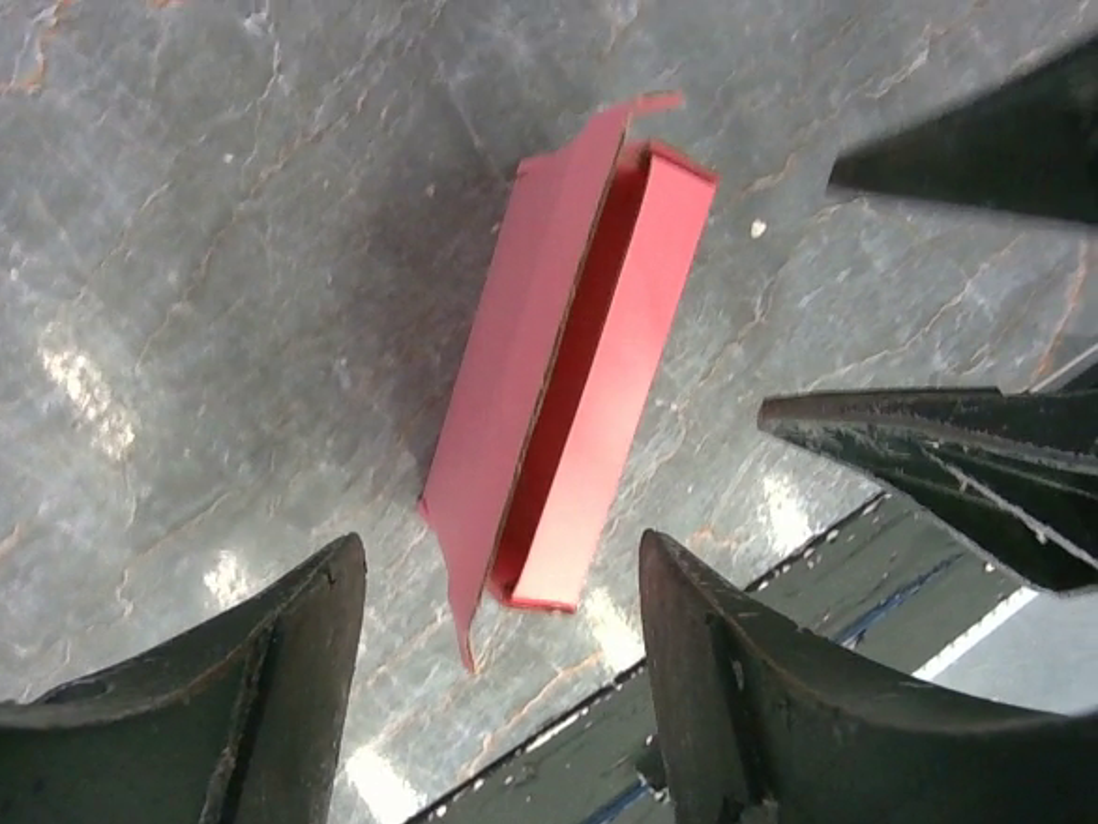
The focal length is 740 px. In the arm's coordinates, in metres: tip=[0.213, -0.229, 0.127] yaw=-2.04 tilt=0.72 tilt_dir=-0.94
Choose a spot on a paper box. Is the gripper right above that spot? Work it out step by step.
Paper box: pixel (504, 472)
Spot straight below the gripper: (376, 431)
Gap right in the image: about 0.015 m
Gap up in the image: about 0.006 m (measured parallel to the ground, though from here the point appears below the landing spot)
Image right, in the arm's axes = (cos(yaw), sin(yaw)) = (cos(-2.04), sin(-2.04)) = (-0.452, -0.892)
Image up, in the arm's axes = (-sin(yaw), cos(yaw)) = (0.892, -0.452)
Move = gap right * image right + gap up * image up = 0.015 * (-0.452, -0.892) + 0.006 * (0.892, -0.452) = (-0.001, -0.016) m
Goal = tip + move = (0.213, -0.229) + (-0.001, -0.016) = (0.212, -0.245) m
Length of the move = sqrt((-0.001)^2 + (-0.016)^2) = 0.016 m
Lined up (within 0.02 m)? 0.016 < 0.02, so yes
